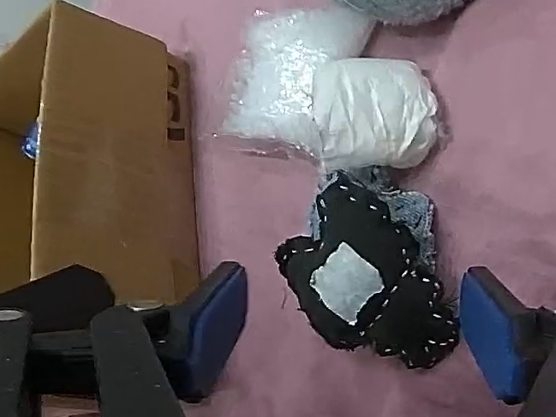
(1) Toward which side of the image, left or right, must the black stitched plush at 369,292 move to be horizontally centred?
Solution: Left.
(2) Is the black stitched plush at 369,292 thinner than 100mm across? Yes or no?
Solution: Yes.
